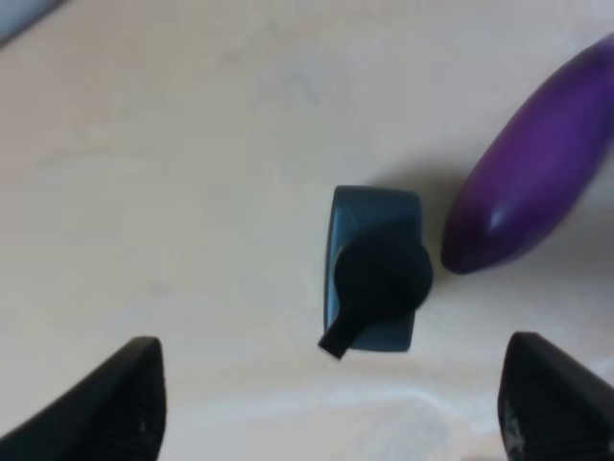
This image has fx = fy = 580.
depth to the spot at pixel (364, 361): 29.3 centimetres
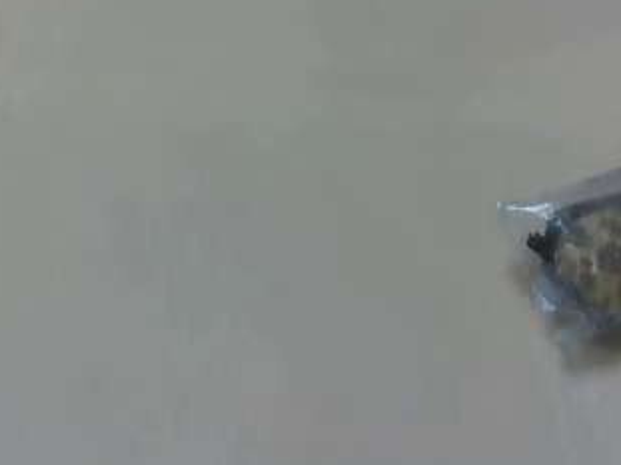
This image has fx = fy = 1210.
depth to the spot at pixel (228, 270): 40.9 centimetres
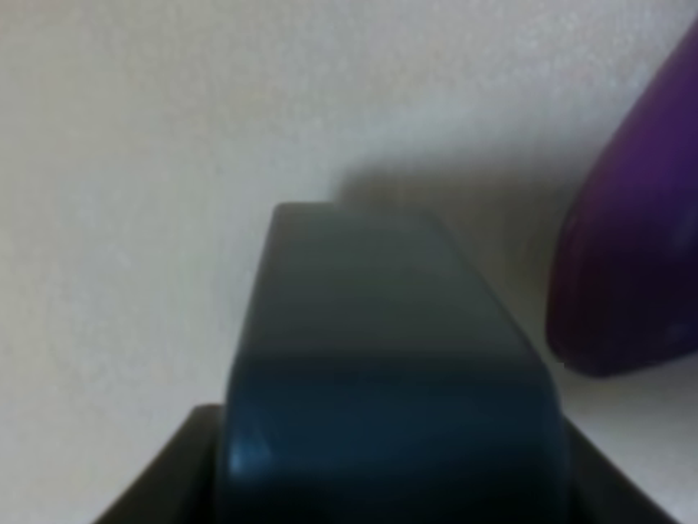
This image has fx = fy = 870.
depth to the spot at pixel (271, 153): 18.4 centimetres
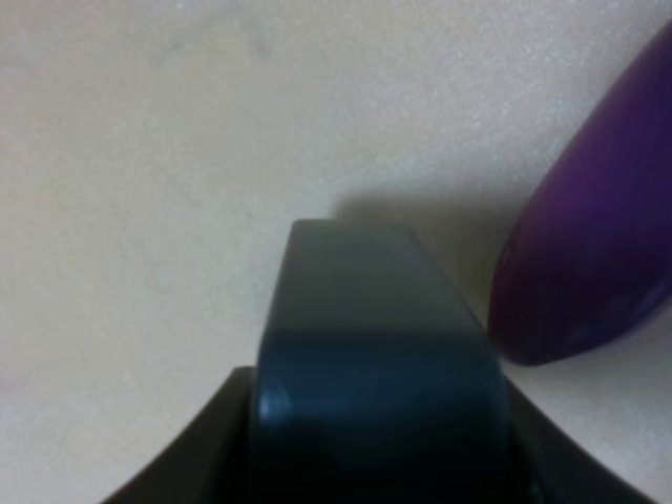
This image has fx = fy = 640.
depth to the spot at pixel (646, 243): 13.2 centimetres
